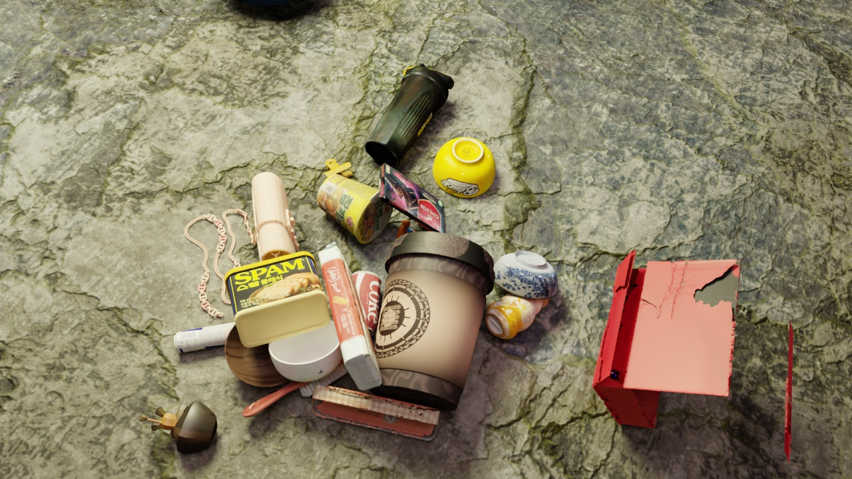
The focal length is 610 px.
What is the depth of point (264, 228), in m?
0.919
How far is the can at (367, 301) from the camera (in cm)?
96.9
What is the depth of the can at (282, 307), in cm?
89.3
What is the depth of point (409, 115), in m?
1.117
